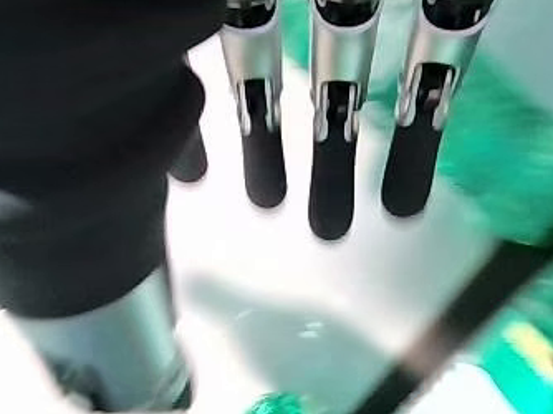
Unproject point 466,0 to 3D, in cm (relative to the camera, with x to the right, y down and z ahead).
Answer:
(3.8, -4.1, 11.1)

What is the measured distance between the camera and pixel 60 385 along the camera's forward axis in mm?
103

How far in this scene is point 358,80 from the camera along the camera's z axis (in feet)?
0.459

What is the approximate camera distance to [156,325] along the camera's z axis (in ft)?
0.333

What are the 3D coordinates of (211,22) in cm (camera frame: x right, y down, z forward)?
(-0.8, -2.1, 6.3)

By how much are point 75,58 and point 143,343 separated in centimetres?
6.5

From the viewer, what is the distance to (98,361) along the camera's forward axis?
99 millimetres

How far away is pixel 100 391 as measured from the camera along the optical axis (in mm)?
106

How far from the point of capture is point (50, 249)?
6.9cm

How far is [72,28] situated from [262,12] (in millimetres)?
80

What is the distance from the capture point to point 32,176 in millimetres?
60

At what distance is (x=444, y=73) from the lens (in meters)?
0.134

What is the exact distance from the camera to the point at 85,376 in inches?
4.01

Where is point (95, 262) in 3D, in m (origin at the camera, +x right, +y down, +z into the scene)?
(-0.027, 0.008, 0.077)
